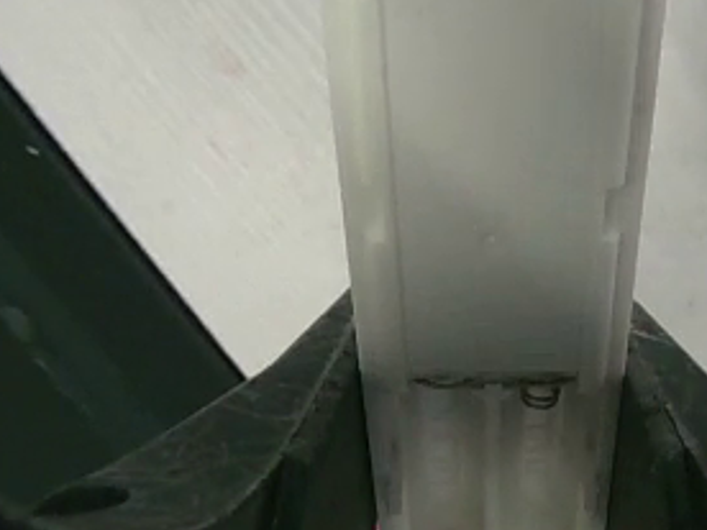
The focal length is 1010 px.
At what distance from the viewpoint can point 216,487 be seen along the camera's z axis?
80mm

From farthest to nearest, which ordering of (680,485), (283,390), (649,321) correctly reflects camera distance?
(649,321)
(283,390)
(680,485)

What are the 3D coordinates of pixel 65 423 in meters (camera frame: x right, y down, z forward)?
(-0.098, 0.054, 0.371)

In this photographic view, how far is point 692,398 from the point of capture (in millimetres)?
97

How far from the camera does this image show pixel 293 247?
300mm

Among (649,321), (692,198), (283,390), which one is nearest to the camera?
(283,390)

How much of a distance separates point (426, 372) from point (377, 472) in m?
0.018

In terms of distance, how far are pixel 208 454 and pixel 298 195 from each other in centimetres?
20.5

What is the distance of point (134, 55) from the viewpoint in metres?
0.293

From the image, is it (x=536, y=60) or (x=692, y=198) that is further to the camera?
(x=692, y=198)

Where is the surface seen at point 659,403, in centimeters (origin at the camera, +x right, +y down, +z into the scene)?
(3.0, 1.4, 9.6)

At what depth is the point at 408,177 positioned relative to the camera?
0.300 ft

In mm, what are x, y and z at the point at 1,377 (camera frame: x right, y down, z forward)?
(-120, 38, 374)

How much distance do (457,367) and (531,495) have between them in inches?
0.95

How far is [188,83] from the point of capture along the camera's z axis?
0.290 m

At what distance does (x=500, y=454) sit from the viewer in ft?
0.384

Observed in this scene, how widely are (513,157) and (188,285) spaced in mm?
243

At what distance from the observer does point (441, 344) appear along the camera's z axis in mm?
106

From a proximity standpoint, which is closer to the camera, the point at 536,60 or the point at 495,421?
the point at 536,60

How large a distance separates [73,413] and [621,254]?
0.301 metres

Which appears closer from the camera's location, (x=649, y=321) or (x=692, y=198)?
(x=649, y=321)

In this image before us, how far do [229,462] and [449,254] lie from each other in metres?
0.028

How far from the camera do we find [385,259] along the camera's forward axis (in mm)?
99
